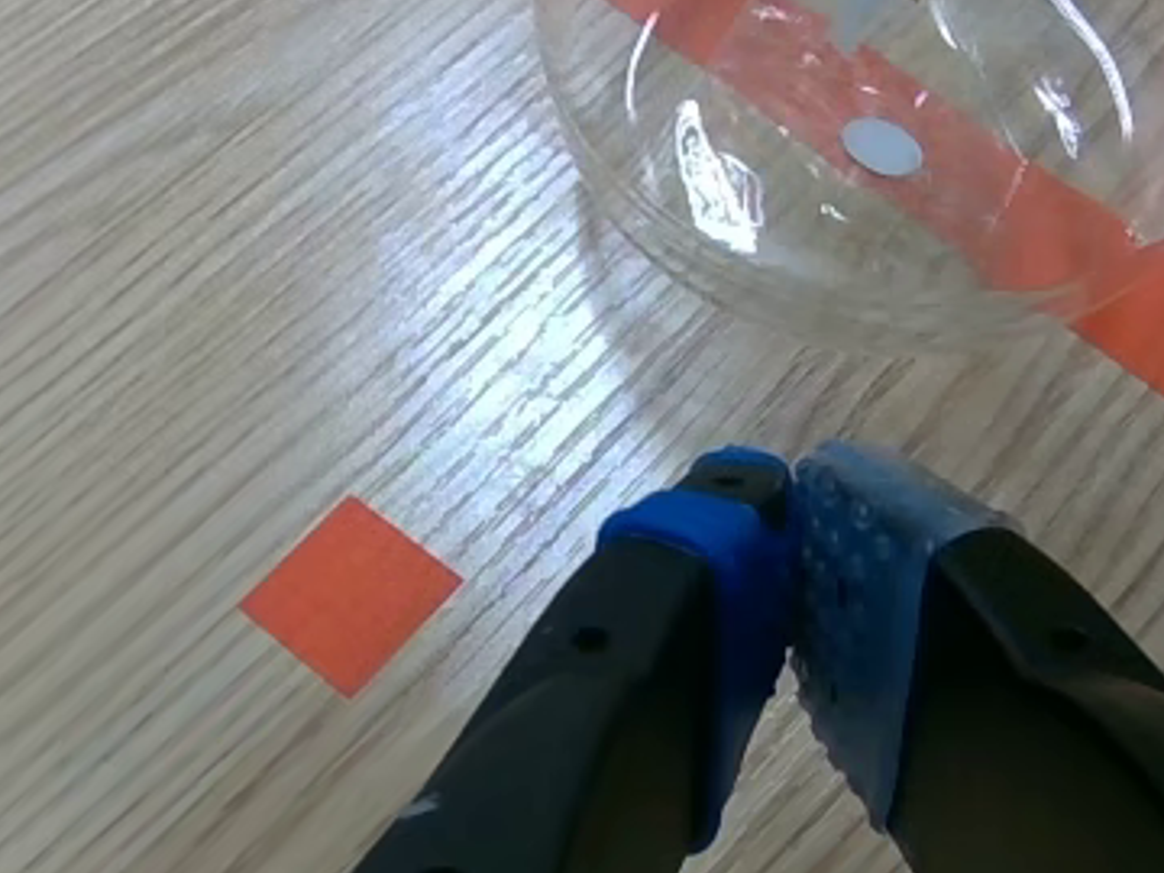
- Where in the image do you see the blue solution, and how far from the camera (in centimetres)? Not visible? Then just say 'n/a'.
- n/a
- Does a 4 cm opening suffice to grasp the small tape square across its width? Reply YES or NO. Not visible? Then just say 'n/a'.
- YES
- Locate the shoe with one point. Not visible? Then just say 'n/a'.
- n/a
